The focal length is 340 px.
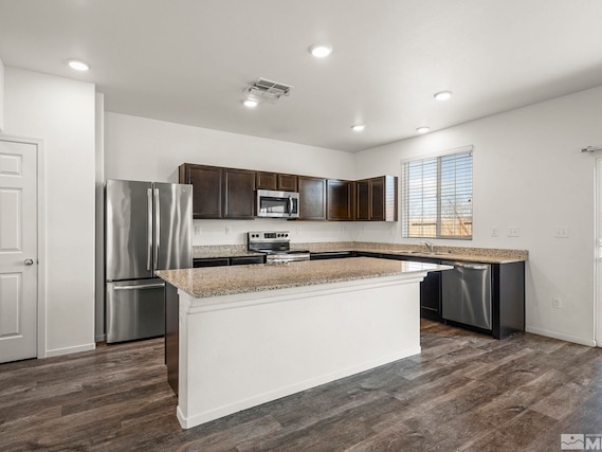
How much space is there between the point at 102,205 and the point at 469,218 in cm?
461

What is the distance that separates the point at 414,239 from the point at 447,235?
1.83 feet

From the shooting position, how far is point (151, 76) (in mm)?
3214

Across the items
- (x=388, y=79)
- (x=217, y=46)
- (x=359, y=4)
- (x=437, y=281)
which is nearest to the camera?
(x=359, y=4)

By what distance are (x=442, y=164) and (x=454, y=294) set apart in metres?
1.95

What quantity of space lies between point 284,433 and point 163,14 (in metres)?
2.83

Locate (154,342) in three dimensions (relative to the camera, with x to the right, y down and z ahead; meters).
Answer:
(-1.59, 1.26, 3.62)

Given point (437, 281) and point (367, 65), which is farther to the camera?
point (437, 281)

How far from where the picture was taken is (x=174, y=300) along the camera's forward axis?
2.40 meters

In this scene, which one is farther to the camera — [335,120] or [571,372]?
[335,120]

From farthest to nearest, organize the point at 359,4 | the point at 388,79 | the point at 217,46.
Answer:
the point at 388,79 > the point at 217,46 > the point at 359,4

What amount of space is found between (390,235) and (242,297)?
164 inches

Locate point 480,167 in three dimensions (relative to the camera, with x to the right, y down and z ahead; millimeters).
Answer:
(2366, -768, 4591)

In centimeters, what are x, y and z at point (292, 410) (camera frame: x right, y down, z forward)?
(-6, 123, 227)

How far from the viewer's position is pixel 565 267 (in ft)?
12.6

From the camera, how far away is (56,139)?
317cm

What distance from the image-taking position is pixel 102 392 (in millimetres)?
2465

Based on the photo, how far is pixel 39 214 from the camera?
10.1ft

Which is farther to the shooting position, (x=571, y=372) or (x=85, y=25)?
(x=571, y=372)

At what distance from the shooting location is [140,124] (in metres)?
4.38

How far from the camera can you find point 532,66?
122 inches

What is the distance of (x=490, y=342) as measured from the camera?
3730 millimetres

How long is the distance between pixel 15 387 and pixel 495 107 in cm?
548
